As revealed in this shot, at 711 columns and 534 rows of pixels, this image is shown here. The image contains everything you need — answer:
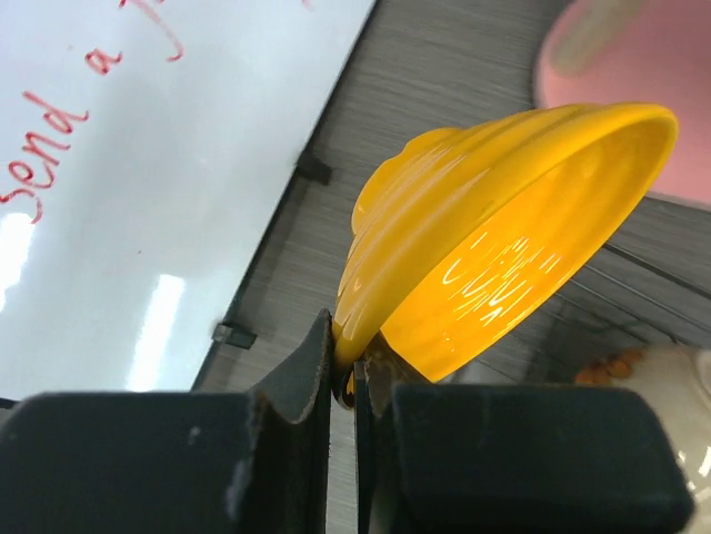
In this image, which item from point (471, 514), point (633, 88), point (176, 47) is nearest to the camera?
point (471, 514)

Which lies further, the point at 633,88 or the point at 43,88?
the point at 633,88

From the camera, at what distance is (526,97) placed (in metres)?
0.37

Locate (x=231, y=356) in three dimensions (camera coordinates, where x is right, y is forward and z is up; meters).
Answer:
(-0.103, 0.359, -0.072)

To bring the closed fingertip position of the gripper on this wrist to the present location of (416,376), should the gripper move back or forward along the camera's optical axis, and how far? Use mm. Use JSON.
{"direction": "back", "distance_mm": 60}

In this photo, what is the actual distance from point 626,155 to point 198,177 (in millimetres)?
258

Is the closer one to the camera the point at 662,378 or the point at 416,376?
the point at 416,376

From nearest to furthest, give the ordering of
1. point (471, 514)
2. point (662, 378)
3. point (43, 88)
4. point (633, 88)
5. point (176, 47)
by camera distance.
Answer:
1. point (471, 514)
2. point (662, 378)
3. point (43, 88)
4. point (176, 47)
5. point (633, 88)

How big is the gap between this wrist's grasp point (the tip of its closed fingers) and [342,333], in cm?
4.0

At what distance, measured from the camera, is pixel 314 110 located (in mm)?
346

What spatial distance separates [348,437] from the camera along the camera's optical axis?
13.88 inches

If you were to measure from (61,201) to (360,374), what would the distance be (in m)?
0.25

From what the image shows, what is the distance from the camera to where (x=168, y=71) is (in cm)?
28.6

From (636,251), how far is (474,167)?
33.9 centimetres

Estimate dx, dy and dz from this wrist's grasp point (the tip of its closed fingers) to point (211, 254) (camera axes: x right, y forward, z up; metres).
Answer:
(-0.101, 0.164, 0.029)

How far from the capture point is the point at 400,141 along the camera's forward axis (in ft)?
1.22

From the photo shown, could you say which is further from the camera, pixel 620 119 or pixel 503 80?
pixel 503 80

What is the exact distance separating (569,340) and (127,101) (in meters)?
0.37

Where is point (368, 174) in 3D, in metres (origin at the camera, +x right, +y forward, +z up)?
(0.010, 0.370, 0.081)

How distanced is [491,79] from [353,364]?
346mm

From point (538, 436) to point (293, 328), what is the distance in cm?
33.6

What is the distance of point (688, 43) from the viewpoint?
34.4 centimetres

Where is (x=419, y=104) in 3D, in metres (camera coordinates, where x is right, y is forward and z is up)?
(0.054, 0.374, 0.142)

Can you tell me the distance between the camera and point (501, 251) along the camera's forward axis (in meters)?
0.16

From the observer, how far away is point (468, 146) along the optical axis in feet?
0.34

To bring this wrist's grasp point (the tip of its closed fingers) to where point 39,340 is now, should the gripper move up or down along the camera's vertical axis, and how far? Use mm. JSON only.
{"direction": "down", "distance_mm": 25}

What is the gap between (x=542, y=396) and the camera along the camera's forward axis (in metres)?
0.04
